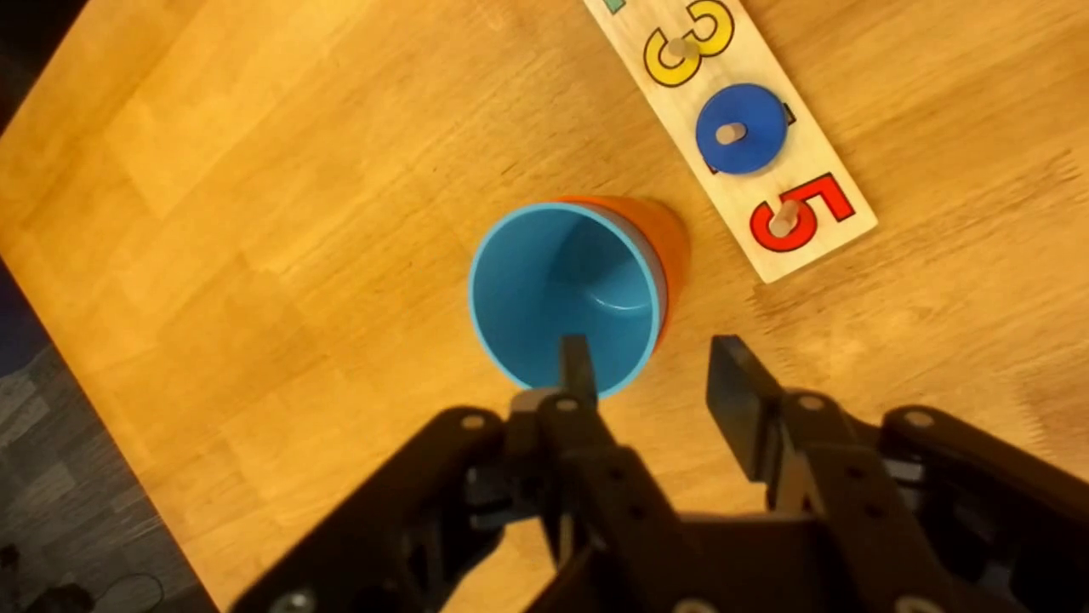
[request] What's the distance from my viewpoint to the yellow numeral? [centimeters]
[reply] 28.2
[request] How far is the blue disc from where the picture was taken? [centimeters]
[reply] 26.5
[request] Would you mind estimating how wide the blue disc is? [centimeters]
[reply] 3.7
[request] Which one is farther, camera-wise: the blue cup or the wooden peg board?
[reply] blue cup
